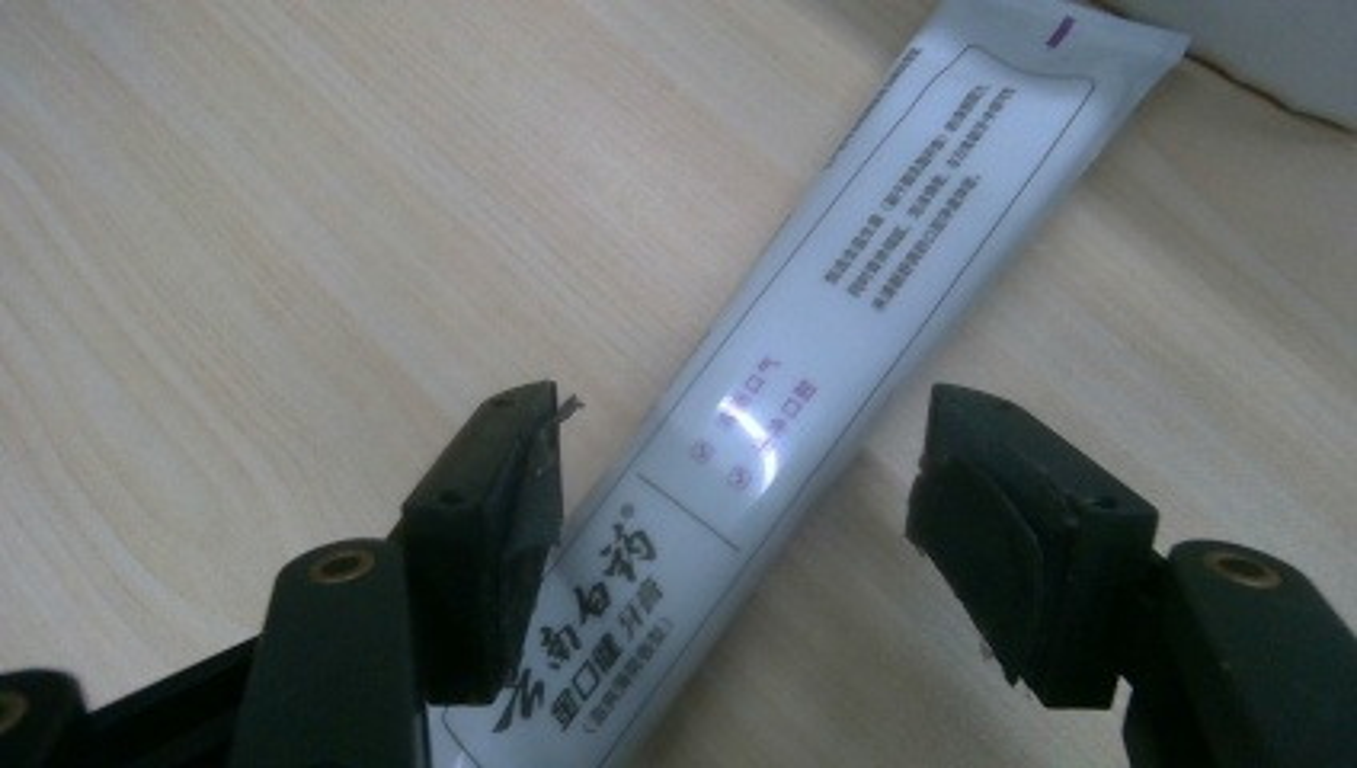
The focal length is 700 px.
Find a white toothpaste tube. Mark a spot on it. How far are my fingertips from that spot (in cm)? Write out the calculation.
Where the fingertips would meet: pixel (732, 424), depth ≈ 11.2 cm
White toothpaste tube: pixel (1019, 78), depth ≈ 11.7 cm
Forward = object depth - fingertip depth = 11.7 - 11.2 = 0.5 cm
Right of the fingertips ≈ 4.9 cm
Down from the fingertips ≈ -5.8 cm
Distance = √(forward² + right² + down²) = √(0.5² + 4.9² + (-5.8)²) = 7.6 cm
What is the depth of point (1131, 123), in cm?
13.6
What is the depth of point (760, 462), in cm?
10.5
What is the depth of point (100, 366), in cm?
14.5
